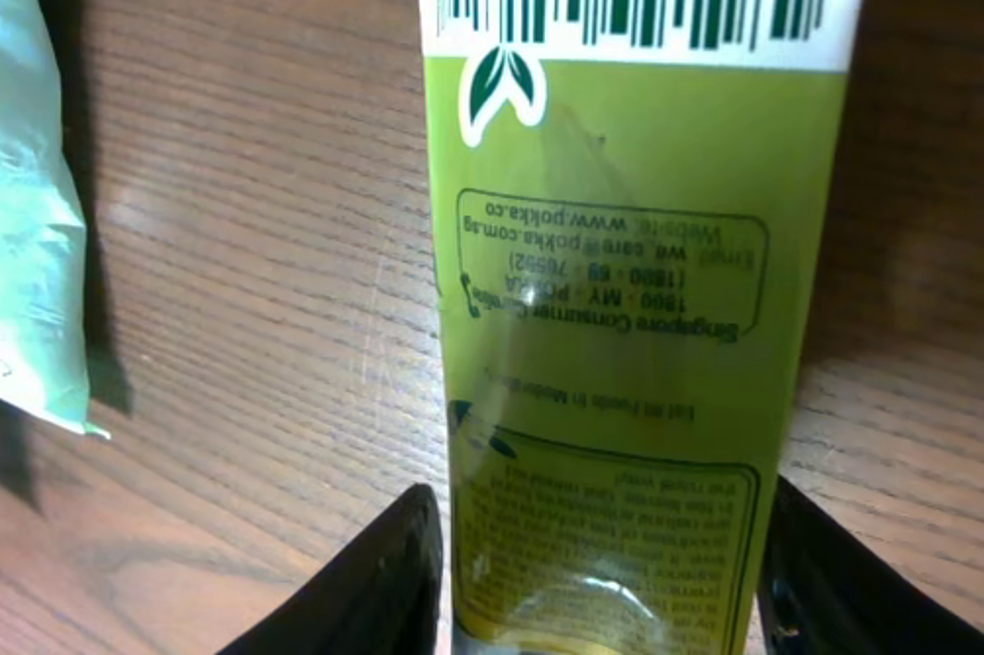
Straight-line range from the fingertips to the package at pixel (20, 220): 143 mm.
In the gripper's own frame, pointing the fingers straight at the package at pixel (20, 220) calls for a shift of 125 mm to the left and 29 mm up.
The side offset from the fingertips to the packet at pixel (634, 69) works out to 5 mm to the right.
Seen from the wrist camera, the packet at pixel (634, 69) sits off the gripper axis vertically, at 66 mm up.
